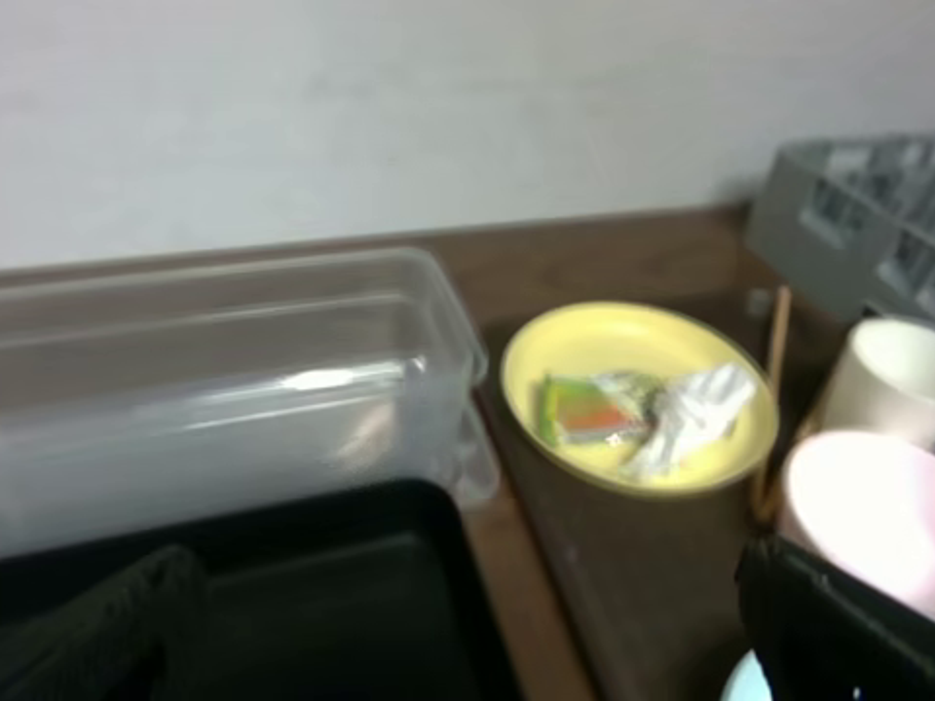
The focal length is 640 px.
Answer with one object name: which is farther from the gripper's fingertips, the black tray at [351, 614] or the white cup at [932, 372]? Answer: the white cup
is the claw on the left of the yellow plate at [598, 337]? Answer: yes
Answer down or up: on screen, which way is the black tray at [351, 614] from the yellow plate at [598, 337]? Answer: down
